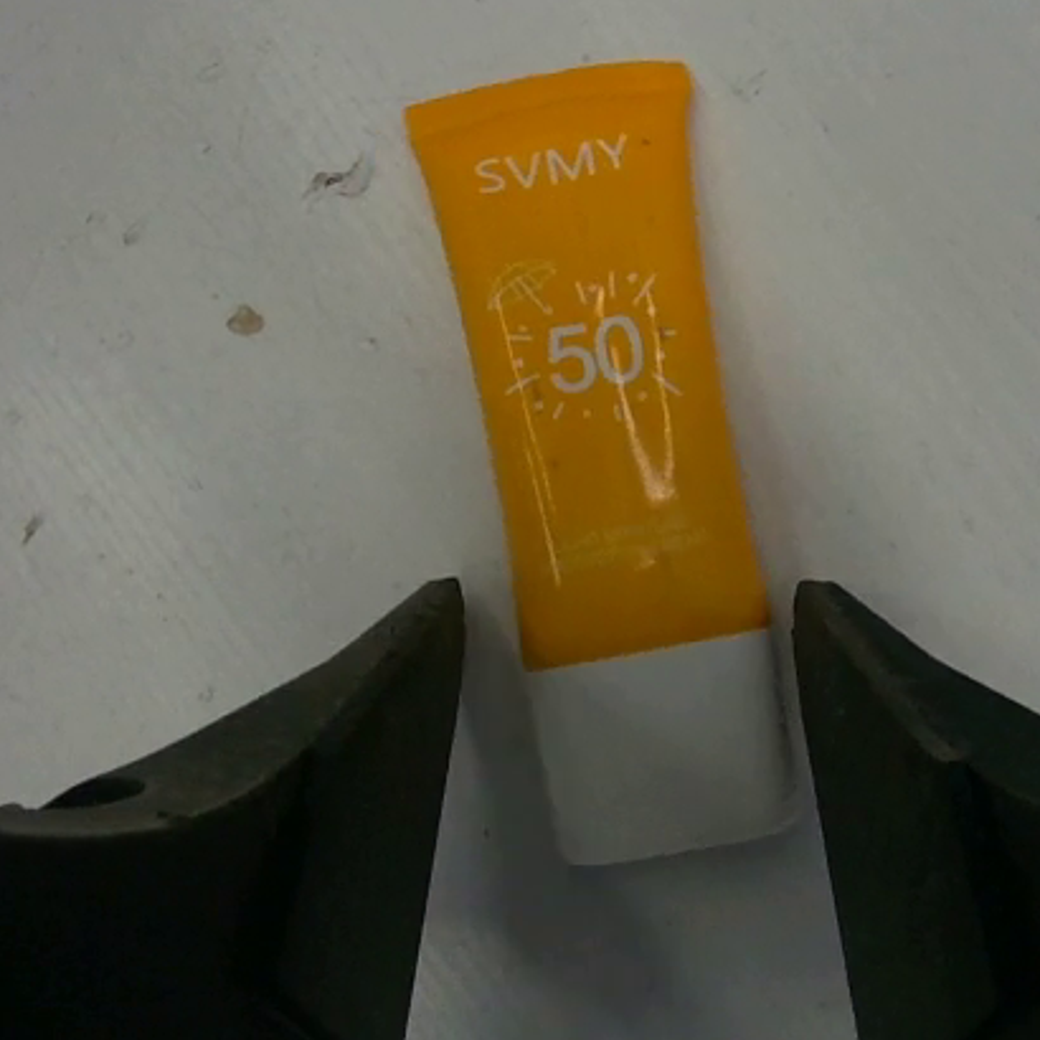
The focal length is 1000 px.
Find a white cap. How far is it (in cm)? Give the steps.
Location: (665, 754)
Endpoints: (546, 773), (786, 729)
Size in the image = sqrt((786 - 546)^2 + (773 - 729)^2) = 244 px
Physical size ≈ 3.4 cm
Distance from the camera = focal length * physical size / size in the image = 1000 * 3.4 / 244 = 13.9 cm
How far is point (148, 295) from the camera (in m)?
0.158
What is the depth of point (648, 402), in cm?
13.9
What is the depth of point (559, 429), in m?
0.139
